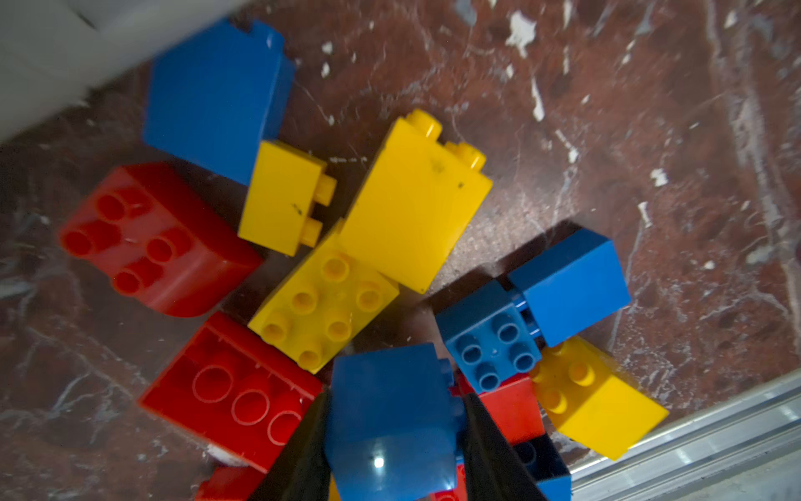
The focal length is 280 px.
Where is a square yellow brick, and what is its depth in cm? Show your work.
Location: (424, 192)
Edges: (369, 172), (464, 230)
Apparent size = √((464 - 369)² + (230 - 172)²) = 111 px
True size ≈ 3.2 cm
Depth = focal length × true size / apparent size = 280 × 3.2 / 111 = 8.1 cm
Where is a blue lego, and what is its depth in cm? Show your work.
Location: (221, 82)
Edges: (190, 161), (242, 31)
Apparent size = √((242 - 190)² + (161 - 31)²) = 140 px
True size ≈ 3.8 cm
Depth = focal length × true size / apparent size = 280 × 3.8 / 140 = 7.6 cm
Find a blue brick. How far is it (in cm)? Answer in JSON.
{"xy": [490, 345], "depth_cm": 11.5}
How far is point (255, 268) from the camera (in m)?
0.117
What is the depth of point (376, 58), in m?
0.095
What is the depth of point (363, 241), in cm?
8.3
